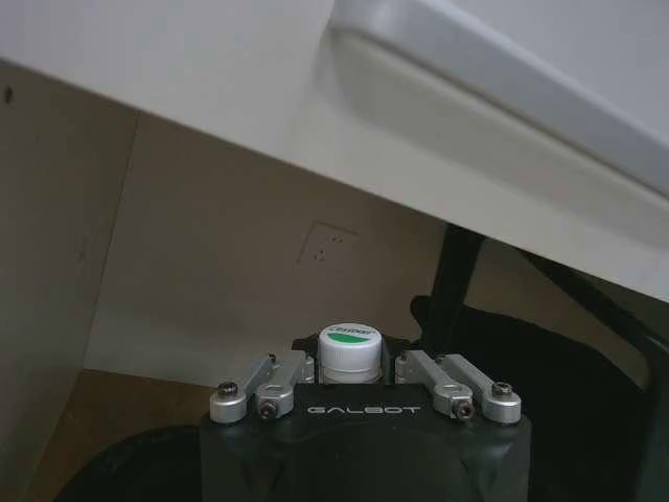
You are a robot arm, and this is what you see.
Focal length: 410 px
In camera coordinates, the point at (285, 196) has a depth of 631 mm.
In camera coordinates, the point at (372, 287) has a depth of 725 mm.
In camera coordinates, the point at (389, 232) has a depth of 700 mm.
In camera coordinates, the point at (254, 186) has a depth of 614 mm.
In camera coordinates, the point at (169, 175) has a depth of 580 mm.
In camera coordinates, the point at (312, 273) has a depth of 688 mm.
